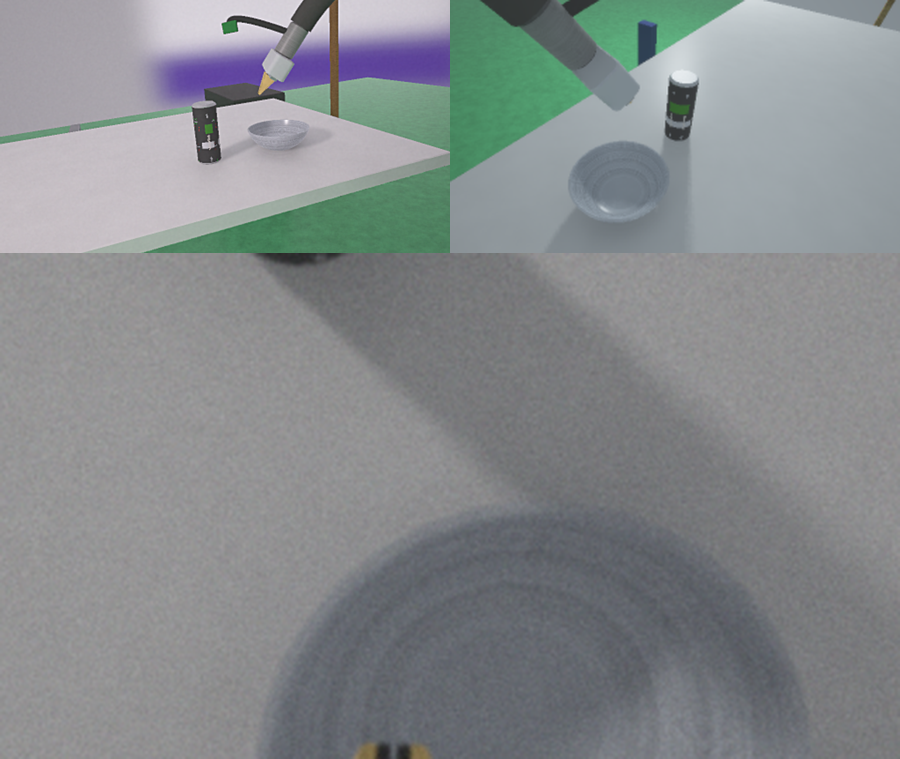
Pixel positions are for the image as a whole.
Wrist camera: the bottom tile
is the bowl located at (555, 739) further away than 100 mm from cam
yes
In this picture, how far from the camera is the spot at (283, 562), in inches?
roughly 10.7 in
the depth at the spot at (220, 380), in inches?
roughly 10.4 in
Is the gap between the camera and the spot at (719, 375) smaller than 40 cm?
yes
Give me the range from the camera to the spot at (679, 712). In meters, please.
roughly 0.274 m
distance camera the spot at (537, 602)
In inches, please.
roughly 10.8 in
